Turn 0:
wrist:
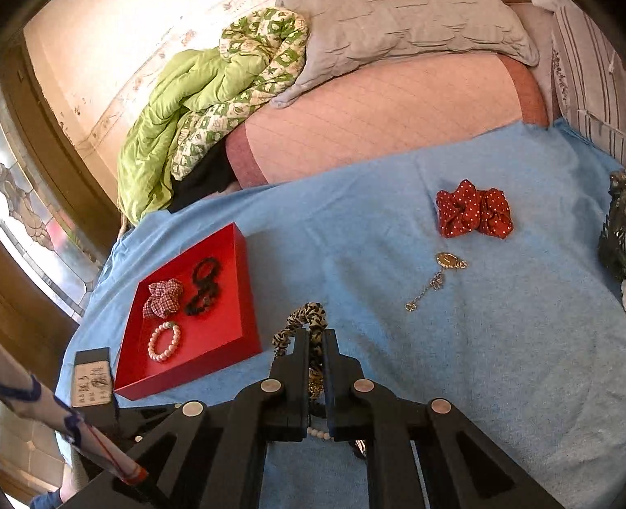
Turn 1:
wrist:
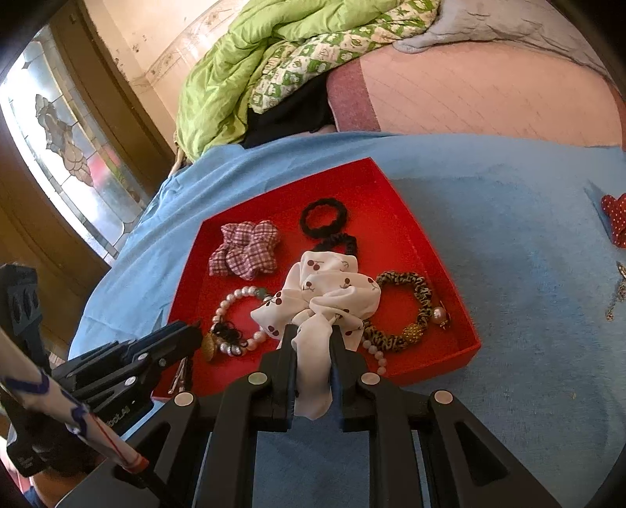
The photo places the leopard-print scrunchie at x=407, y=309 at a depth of 0.159 meters.
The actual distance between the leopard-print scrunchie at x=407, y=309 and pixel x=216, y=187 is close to 0.411 meters.
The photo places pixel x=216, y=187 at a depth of 0.425 meters.
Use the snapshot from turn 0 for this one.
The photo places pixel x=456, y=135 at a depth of 0.414 meters.
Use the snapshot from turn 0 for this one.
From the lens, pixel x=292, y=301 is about 0.275 meters away.
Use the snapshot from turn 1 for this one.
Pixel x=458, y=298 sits 0.118 meters from the camera.
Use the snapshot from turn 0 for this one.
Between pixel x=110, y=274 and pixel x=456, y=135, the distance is 1.023 meters.
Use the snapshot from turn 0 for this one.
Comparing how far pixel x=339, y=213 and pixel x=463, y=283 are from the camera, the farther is pixel x=339, y=213.
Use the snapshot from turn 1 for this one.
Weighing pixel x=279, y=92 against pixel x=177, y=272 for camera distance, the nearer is pixel x=177, y=272.
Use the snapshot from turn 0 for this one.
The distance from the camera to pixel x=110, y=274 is 0.621 meters.
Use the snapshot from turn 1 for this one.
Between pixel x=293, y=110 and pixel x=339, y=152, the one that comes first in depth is pixel x=339, y=152.
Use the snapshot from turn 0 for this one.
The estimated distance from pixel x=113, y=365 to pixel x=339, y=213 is 0.471 meters.
